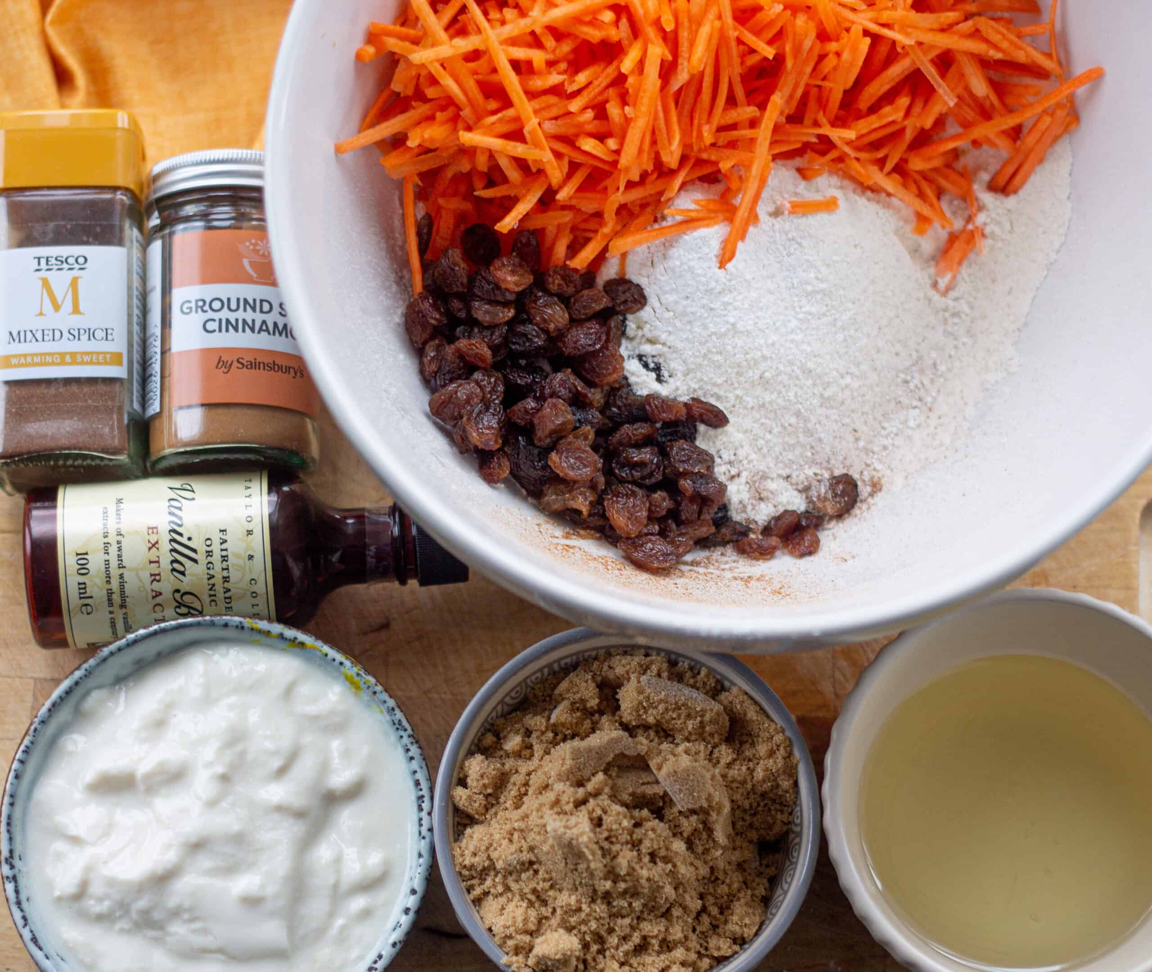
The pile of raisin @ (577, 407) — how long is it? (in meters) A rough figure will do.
around 0.13 m

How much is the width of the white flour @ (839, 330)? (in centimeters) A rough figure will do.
I'd estimate 12 cm.

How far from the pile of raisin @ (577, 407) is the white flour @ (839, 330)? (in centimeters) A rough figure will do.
It comes to 7 cm.

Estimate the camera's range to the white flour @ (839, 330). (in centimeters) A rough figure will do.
43 cm, roughly.

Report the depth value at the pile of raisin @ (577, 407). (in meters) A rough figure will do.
Maybe 0.43 m.

